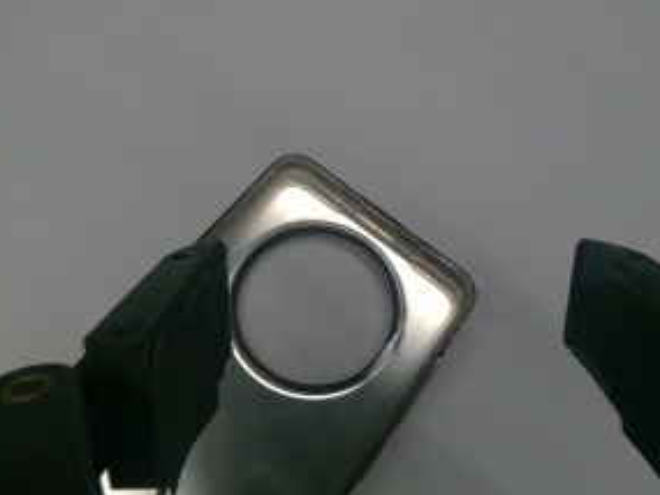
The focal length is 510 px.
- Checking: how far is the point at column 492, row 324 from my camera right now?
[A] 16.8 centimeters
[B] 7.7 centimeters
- A
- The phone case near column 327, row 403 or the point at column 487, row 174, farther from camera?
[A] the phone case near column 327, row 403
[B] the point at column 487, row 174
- B
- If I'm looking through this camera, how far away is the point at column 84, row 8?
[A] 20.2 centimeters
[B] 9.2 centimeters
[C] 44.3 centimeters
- A
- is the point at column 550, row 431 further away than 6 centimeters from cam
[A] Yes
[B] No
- A
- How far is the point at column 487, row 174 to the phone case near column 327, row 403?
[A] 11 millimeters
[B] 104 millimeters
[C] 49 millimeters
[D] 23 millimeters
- B
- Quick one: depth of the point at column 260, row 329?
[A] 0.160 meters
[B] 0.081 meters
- A
